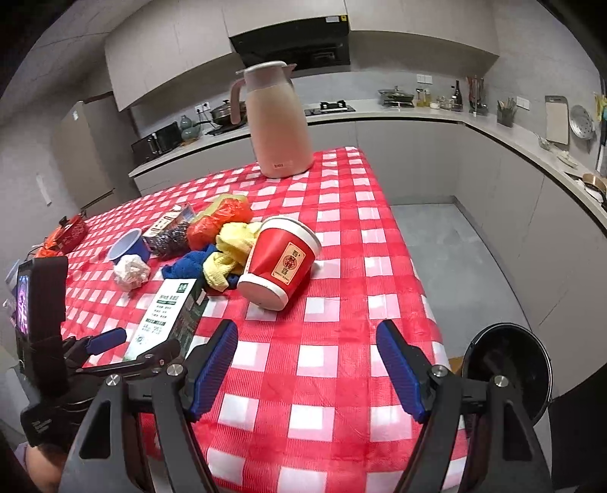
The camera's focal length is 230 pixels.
<question>Depth reading at the carton at (167, 315), in mm? Roughly is fine.</question>
<answer>~206 mm.</answer>
<question>Depth reading at the cup at (281, 262), in mm? Roughly is fine.</question>
<answer>~219 mm.</answer>
<question>Depth reading at the point at (362, 159), in mm? Roughly is fine.</question>
<answer>~509 mm.</answer>
<question>Depth reading at the point at (226, 231), in mm? Roughly is fine.</question>
<answer>~267 mm.</answer>
<question>Depth reading at the point at (160, 435), in mm? Roughly is fine.</question>
<answer>~42 mm.</answer>
<question>Depth reading at the point at (357, 439), in mm? Roughly is fine.</question>
<answer>~131 mm.</answer>
<question>Give the depth of the point at (454, 349) relative to the camera. I need it in mm. Roughly is fine.</question>
<answer>~919 mm.</answer>
